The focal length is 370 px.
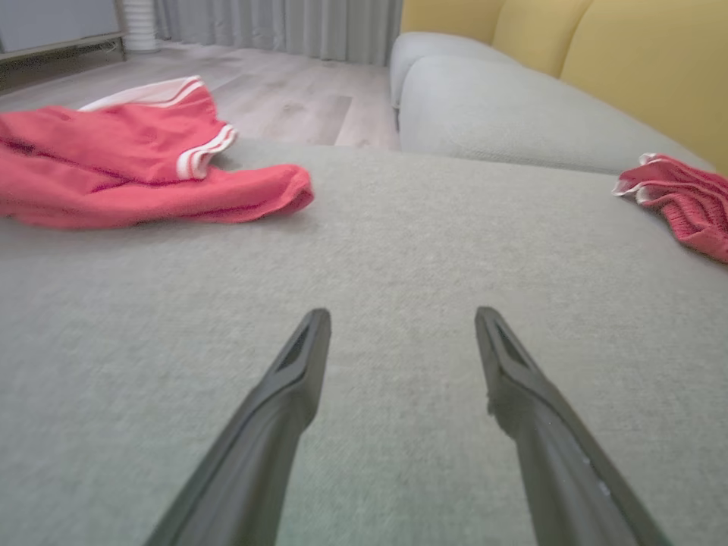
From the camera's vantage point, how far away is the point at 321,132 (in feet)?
5.422

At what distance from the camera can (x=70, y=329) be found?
175 millimetres

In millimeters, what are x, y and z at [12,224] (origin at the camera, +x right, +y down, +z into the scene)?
(-216, -30, 241)

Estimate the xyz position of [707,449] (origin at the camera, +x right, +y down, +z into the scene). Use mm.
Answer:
(148, 76, 138)

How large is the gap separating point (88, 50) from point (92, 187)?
3.191 metres

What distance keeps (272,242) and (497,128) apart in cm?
53.8

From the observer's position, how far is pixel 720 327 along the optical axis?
191 mm

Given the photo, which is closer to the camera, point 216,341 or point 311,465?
point 311,465

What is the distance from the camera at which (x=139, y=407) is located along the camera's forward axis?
14.8 centimetres

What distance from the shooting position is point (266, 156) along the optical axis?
1.179ft

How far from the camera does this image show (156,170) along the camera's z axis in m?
0.286

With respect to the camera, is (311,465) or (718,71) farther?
(718,71)

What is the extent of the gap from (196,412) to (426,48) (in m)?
1.909

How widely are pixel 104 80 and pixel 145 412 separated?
2.535m

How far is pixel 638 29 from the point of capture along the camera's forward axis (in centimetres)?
98.4

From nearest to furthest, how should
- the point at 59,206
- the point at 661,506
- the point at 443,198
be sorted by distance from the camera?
1. the point at 661,506
2. the point at 59,206
3. the point at 443,198

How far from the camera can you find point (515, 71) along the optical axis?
3.783ft

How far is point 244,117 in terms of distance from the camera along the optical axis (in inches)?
67.91

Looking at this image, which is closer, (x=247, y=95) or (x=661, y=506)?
(x=661, y=506)

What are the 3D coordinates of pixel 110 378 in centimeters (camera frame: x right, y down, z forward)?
(-10.3, 4.3, 15.7)

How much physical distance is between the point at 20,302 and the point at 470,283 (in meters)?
0.229

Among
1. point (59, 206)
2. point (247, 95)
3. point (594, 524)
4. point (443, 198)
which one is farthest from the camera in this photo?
point (247, 95)

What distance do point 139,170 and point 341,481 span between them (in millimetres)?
262
